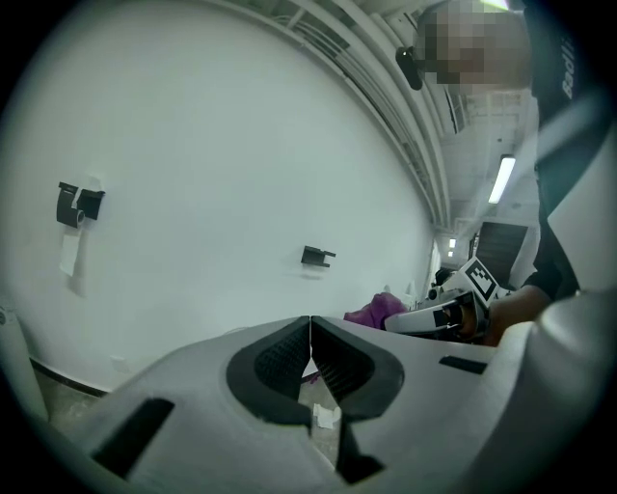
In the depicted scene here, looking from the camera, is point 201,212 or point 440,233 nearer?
point 201,212

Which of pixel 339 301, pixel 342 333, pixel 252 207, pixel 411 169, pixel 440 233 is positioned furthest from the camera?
pixel 440 233

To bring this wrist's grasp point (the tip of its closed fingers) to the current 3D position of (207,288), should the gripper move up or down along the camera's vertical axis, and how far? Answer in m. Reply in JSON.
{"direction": "down", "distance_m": 0.120}

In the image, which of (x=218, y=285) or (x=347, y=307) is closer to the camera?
(x=218, y=285)

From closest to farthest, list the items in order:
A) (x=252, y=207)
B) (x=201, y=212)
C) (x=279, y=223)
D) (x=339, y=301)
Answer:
(x=201, y=212), (x=252, y=207), (x=279, y=223), (x=339, y=301)

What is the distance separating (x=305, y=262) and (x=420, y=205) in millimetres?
2668

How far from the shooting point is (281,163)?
67.2 cm

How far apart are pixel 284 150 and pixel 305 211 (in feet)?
1.12

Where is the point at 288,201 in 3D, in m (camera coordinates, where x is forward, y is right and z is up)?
(0.721, -0.096, 0.234)

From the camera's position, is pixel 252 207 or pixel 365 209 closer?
pixel 252 207

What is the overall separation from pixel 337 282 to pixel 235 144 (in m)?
1.01

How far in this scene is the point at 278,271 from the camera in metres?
0.72

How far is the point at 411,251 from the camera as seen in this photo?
6.648 feet

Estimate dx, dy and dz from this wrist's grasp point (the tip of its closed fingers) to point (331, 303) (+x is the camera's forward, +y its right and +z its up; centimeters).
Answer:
(88.3, 16.1, -35.2)

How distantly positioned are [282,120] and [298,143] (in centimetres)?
15.5

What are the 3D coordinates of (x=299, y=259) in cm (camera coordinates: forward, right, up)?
(79.5, -4.5, -6.8)

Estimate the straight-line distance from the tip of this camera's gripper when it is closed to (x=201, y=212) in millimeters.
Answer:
604

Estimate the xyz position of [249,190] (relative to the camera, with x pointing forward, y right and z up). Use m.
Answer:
(0.600, -0.260, 0.251)

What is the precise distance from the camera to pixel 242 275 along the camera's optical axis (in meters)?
0.62

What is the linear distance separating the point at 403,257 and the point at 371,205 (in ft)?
3.69

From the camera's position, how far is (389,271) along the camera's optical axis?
156.6cm

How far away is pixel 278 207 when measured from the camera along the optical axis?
27.26 inches

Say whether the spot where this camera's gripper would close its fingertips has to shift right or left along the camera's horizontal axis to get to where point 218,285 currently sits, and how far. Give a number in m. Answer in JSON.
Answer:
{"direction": "left", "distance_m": 0.390}

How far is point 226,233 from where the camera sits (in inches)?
22.17

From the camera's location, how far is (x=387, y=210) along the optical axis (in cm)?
137.1

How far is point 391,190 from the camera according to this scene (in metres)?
1.42

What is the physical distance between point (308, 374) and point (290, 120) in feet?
6.01
